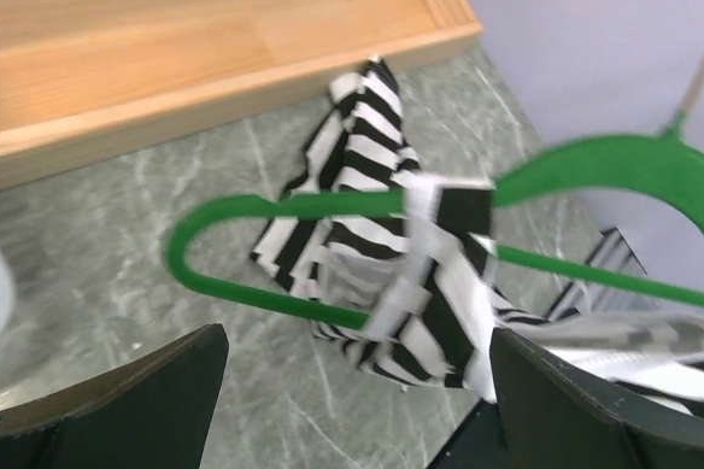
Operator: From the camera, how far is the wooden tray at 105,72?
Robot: Around 38.7 centimetres.
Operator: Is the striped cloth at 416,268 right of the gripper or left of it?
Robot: Right.
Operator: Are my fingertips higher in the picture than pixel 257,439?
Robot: Yes.
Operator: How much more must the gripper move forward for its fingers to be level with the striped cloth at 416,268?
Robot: Around 6.3 centimetres.
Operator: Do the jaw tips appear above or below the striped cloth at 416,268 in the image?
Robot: Below.
